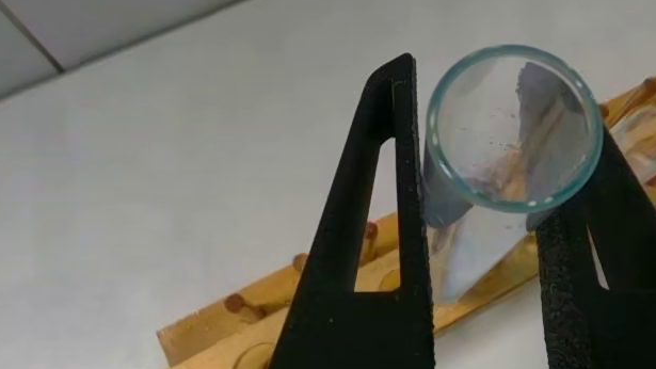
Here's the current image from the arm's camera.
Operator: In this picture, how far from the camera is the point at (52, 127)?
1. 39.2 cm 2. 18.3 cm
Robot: 1
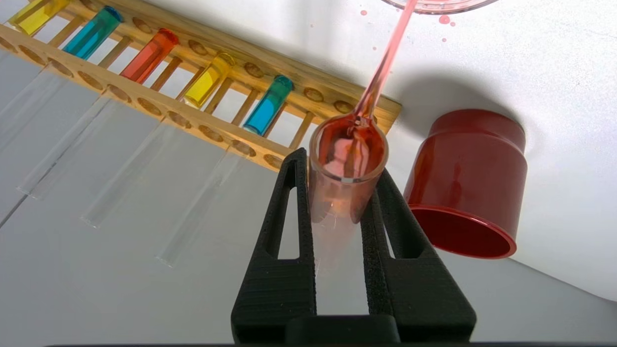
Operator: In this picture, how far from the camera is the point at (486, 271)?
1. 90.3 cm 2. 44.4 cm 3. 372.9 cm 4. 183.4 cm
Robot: 2
